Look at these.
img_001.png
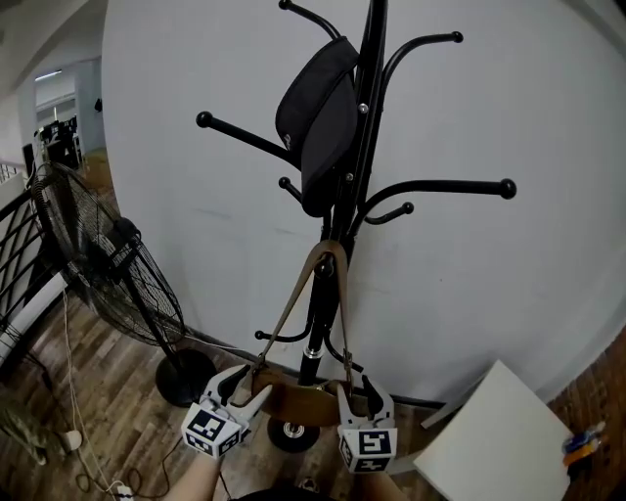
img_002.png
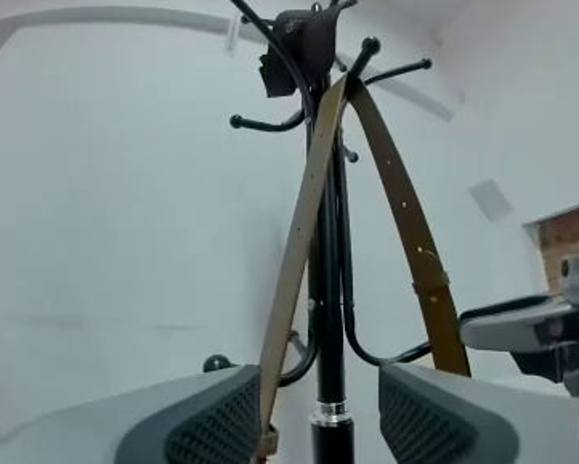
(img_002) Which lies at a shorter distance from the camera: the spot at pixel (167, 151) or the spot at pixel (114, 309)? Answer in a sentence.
Of the spot at pixel (114, 309) and the spot at pixel (167, 151), the one nearer the lens is the spot at pixel (114, 309).
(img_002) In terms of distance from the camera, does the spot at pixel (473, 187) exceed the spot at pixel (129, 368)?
Yes
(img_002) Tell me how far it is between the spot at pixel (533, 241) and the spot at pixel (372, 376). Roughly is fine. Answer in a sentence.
The estimated distance from the spot at pixel (372, 376) to the spot at pixel (533, 241) is 44 inches.
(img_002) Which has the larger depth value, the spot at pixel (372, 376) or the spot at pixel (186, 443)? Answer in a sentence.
Looking at the spot at pixel (372, 376) and the spot at pixel (186, 443), the one further back is the spot at pixel (372, 376).
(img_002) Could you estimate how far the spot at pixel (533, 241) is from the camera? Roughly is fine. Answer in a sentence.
The depth of the spot at pixel (533, 241) is 35 inches.
